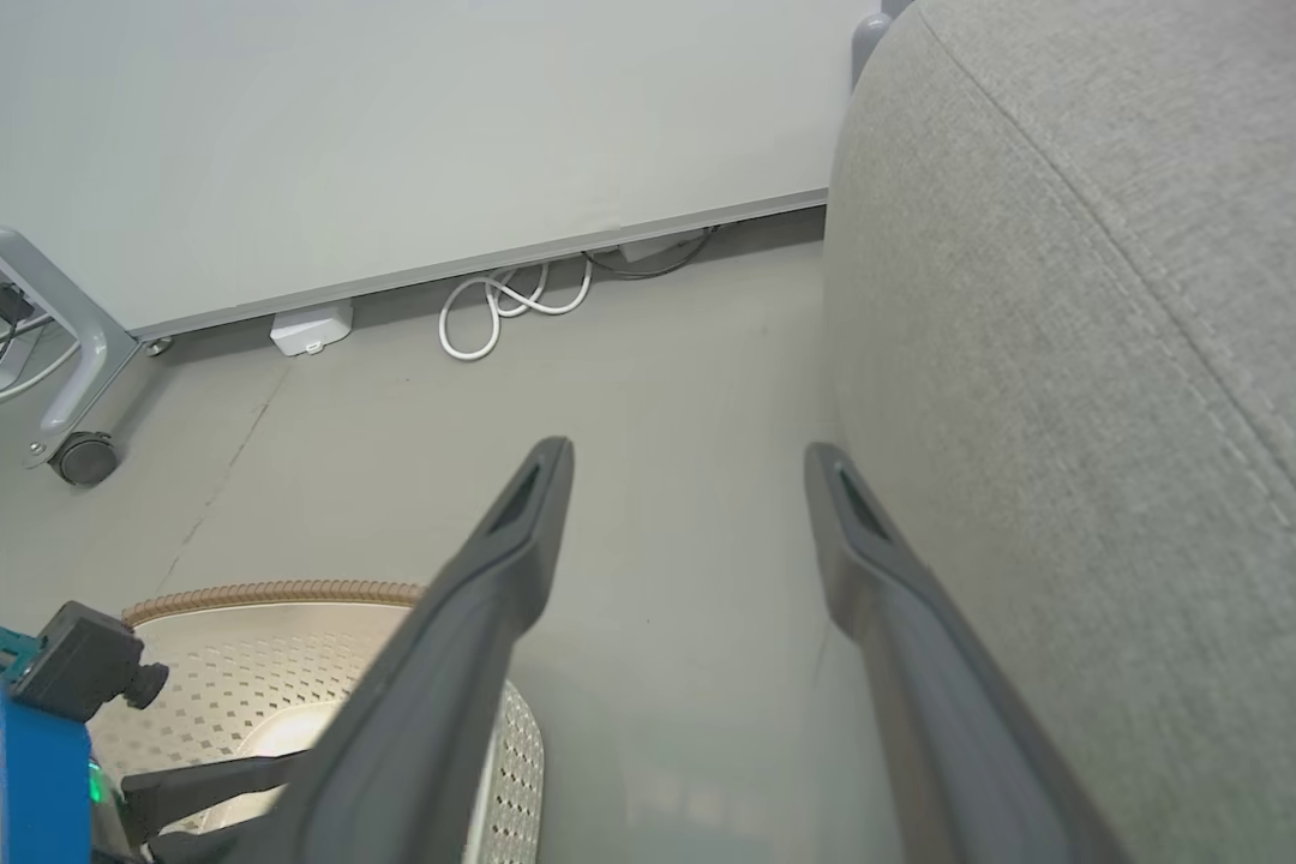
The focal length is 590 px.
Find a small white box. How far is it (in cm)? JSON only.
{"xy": [311, 328], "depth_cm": 74.7}
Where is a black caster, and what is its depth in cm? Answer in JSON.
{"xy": [83, 457], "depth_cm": 64.9}
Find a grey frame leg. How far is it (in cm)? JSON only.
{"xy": [79, 384], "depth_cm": 66.8}
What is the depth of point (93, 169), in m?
0.570
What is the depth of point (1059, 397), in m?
0.143
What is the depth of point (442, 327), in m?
0.740
